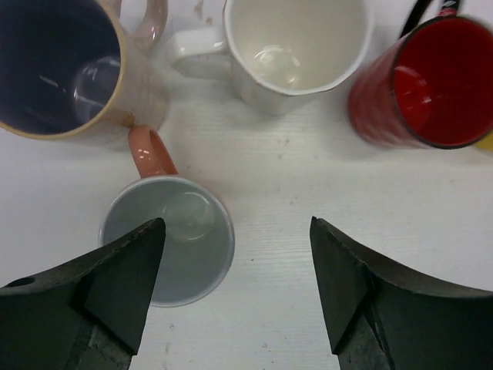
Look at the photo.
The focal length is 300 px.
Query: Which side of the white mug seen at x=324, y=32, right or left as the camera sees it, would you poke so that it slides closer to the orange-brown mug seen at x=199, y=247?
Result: Right.
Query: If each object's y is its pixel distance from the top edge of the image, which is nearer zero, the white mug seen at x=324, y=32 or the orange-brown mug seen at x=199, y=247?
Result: The white mug.
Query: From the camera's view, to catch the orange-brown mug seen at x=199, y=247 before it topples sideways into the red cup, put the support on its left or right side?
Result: Right.
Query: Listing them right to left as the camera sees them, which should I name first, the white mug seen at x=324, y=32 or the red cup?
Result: The red cup.
